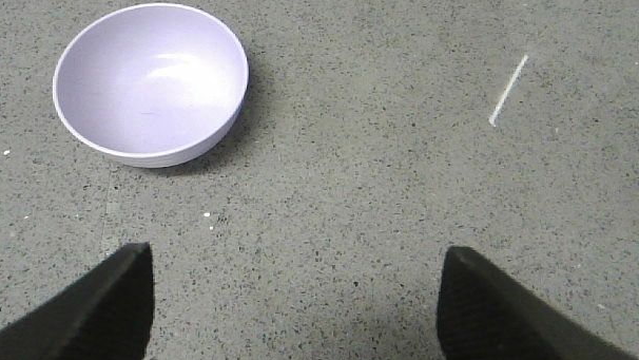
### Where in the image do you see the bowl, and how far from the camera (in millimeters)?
152,83, 416 mm

